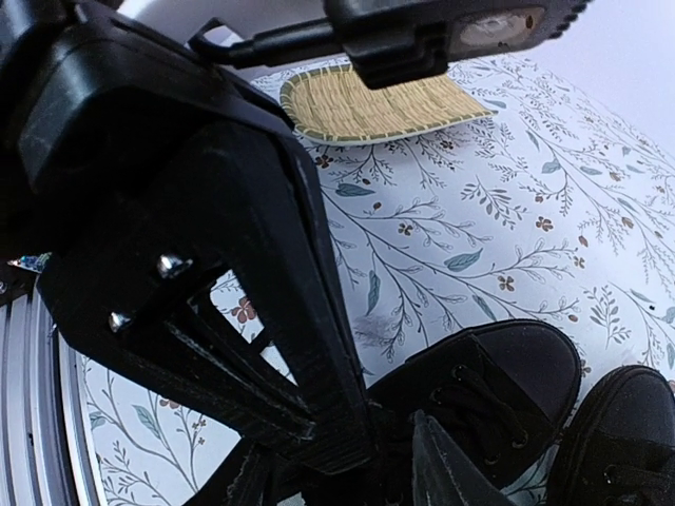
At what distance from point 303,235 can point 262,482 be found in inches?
2.36

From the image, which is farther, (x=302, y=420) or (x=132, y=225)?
(x=302, y=420)

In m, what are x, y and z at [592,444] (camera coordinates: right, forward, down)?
(0.129, 0.134, 0.099)

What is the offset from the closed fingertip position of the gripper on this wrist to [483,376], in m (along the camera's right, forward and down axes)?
(0.069, 0.065, 0.009)

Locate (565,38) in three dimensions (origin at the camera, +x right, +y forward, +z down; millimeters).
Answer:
(365, 428, -343)

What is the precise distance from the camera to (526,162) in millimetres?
325

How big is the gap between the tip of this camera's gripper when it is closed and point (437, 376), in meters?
0.087

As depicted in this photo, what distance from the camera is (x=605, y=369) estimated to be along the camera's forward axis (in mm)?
191

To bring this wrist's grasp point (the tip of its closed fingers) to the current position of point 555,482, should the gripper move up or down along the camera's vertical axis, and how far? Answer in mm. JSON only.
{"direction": "down", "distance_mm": 72}

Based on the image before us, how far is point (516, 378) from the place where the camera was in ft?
0.508

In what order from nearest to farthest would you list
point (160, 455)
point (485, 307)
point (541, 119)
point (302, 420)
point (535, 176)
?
point (302, 420)
point (160, 455)
point (485, 307)
point (535, 176)
point (541, 119)

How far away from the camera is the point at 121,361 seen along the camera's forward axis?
0.068 m

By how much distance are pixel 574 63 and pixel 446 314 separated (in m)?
0.508

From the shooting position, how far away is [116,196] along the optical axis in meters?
0.052

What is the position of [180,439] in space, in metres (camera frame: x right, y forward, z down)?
(-0.094, 0.179, 0.111)

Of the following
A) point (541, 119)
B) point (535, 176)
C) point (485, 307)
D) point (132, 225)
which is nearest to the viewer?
point (132, 225)

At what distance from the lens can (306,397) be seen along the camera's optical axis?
71 millimetres

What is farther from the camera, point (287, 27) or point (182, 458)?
point (182, 458)

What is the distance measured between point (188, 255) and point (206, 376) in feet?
0.106

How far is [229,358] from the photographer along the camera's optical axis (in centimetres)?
8.2

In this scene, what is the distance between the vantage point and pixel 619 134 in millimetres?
370

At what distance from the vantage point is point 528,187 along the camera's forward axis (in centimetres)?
30.1

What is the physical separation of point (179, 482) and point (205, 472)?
0.69 inches

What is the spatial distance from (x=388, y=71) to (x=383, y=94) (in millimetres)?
355

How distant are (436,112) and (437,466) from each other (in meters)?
0.352

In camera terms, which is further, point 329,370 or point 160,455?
point 160,455

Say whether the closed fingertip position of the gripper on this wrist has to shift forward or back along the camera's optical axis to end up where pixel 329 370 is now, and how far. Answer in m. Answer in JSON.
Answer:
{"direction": "back", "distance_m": 0.025}
